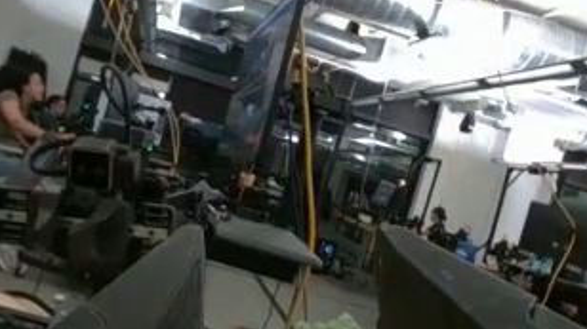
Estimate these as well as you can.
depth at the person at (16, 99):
137.8 inches
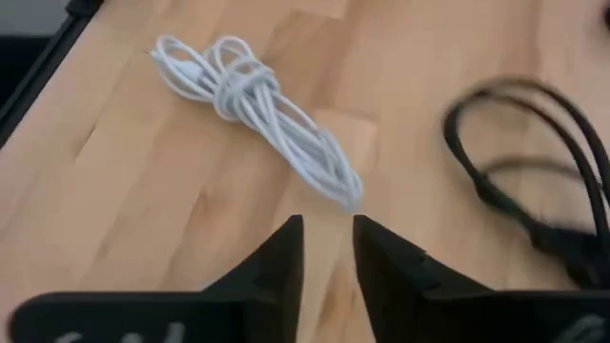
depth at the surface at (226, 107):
7.5 inches
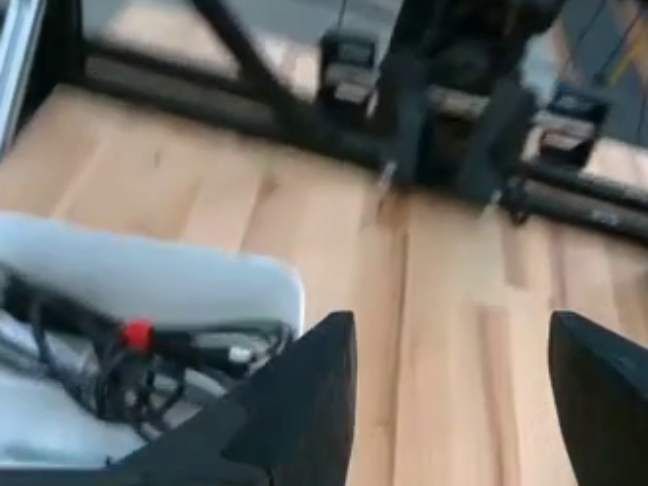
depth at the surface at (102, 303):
16.0 inches
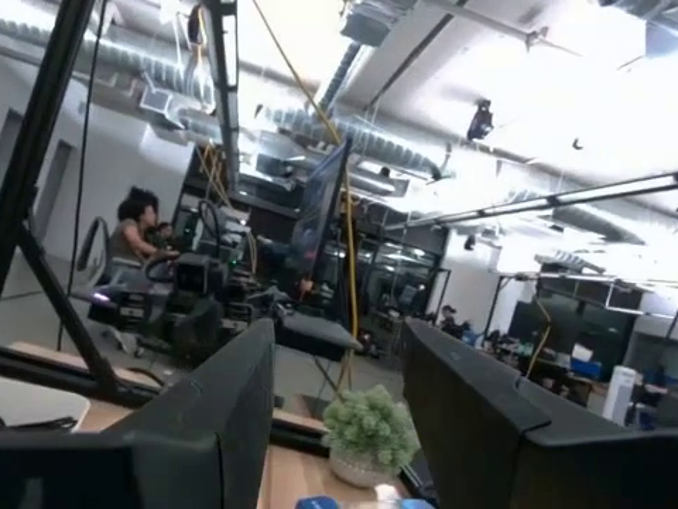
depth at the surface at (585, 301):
199.5 inches
